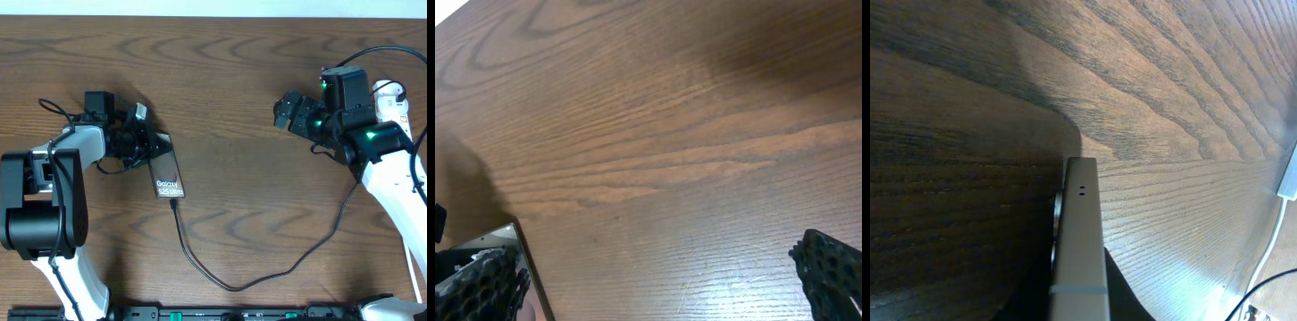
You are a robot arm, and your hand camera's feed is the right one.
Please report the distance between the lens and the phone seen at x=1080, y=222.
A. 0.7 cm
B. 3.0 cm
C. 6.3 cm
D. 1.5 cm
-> C
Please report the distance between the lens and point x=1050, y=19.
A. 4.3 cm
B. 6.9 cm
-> B
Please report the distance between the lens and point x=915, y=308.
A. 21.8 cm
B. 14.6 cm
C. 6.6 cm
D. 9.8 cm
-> C
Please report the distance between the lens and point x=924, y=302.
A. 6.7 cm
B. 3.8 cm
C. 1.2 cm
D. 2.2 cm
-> A
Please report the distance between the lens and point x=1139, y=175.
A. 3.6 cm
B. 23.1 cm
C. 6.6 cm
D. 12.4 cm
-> D
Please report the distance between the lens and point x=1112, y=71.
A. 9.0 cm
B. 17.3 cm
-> A
